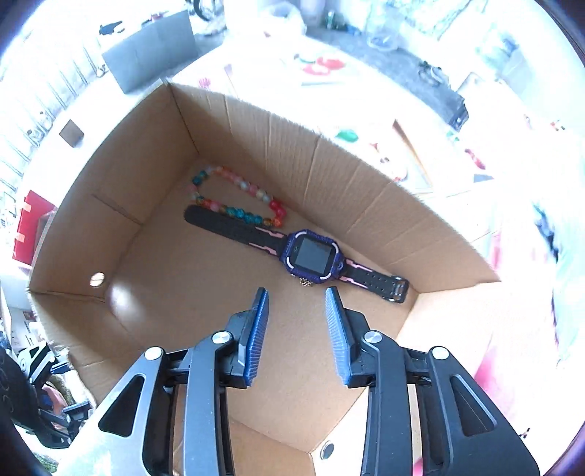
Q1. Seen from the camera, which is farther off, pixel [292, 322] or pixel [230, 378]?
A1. Pixel [292, 322].

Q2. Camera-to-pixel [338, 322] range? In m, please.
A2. 0.088 m.

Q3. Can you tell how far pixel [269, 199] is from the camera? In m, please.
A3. 0.209 m.

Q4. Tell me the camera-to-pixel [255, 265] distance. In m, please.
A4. 0.200 m.

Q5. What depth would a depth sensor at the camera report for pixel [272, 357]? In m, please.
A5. 0.183 m.

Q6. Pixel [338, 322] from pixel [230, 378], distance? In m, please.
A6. 0.049 m.

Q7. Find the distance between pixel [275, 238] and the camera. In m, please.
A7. 0.200 m.

